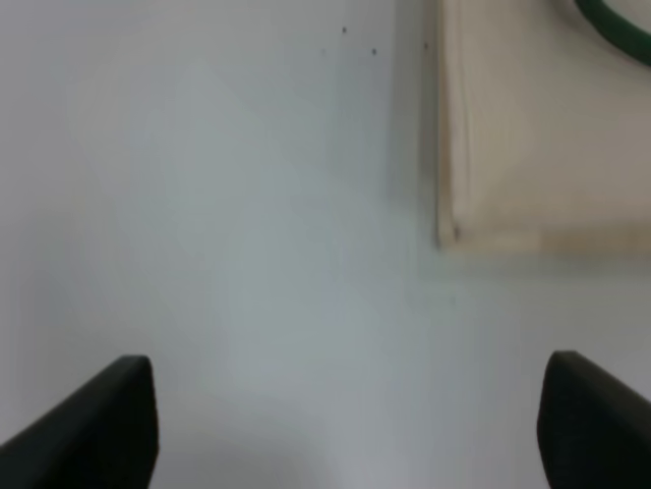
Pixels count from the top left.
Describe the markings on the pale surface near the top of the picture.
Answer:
There are a few tiny dark specks on the otherwise plain surface.
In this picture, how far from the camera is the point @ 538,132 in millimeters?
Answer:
~338mm
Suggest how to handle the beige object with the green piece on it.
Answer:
Move it slowly and keep it level so the green piece on top doesn't slide off.
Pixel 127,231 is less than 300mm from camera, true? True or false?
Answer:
false
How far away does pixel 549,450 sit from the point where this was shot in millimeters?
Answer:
~119mm
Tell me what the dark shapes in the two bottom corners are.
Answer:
They are the tips of the gripper's fingers.
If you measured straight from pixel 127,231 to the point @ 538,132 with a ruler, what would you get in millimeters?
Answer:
~251mm
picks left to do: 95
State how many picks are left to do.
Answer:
There are 95 picks left to do.
